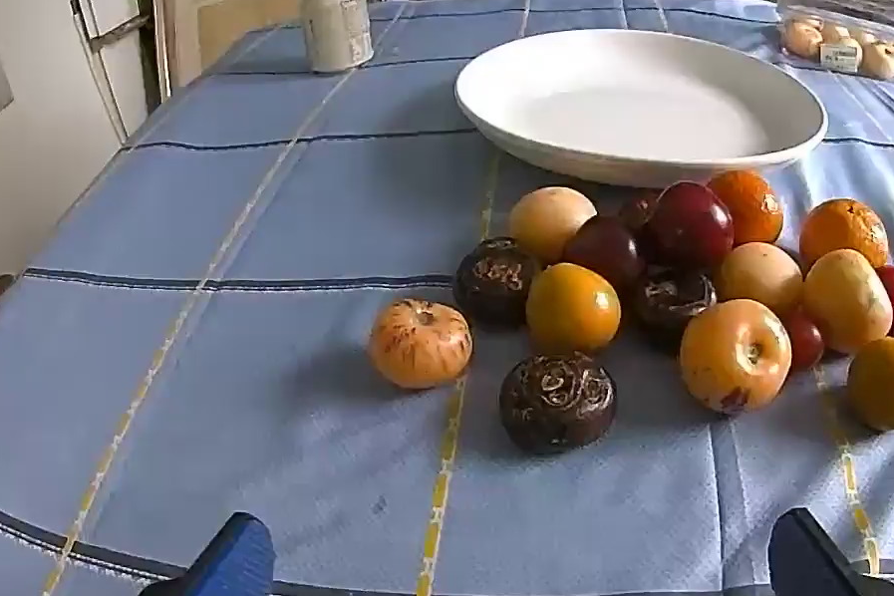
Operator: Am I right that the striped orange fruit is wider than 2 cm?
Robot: yes
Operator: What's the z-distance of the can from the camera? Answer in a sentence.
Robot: From the lens, the can is about 48.9 cm away.
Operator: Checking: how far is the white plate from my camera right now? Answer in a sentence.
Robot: The camera sees the white plate at a depth of 42.5 cm.
